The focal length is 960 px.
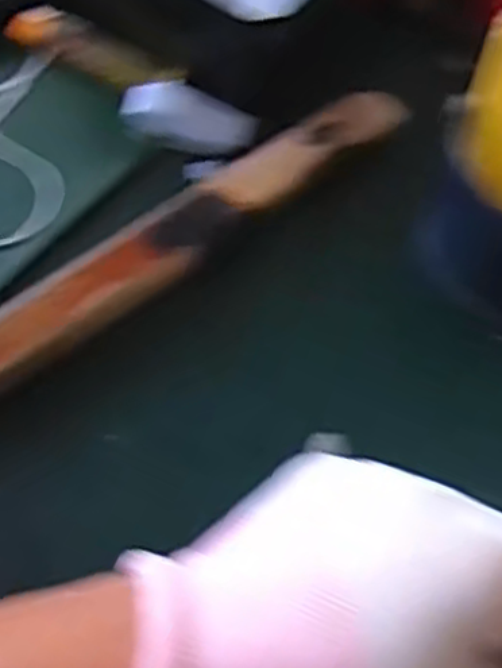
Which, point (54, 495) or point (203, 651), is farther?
point (54, 495)

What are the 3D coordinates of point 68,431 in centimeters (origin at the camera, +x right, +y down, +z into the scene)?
(-7.9, 4.2, 41.4)

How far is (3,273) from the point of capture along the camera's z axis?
450 millimetres

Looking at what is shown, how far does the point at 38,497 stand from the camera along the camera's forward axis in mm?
410

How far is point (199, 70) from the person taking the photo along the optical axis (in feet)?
1.622

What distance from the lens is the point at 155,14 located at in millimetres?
485

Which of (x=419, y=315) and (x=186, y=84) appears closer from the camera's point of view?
(x=419, y=315)

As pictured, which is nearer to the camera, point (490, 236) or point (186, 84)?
point (490, 236)

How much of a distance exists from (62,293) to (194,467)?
96 millimetres

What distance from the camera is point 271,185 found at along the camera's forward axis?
45.8 cm

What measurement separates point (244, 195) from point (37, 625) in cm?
25.1

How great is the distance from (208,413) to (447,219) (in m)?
0.146

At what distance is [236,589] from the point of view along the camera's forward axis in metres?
0.252

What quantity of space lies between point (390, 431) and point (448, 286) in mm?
73

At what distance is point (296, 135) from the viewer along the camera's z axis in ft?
1.555

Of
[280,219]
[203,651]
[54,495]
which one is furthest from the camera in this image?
[280,219]

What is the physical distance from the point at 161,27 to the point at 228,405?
0.663ft

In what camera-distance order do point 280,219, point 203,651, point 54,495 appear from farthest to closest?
1. point 280,219
2. point 54,495
3. point 203,651

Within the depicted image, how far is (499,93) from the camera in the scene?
1.336 ft

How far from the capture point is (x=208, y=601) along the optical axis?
248mm

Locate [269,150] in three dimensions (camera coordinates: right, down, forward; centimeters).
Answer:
(0.9, -9.0, 47.0)

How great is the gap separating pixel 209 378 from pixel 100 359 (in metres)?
0.049

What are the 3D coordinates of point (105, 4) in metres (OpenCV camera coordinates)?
(-0.075, -0.171, 0.493)
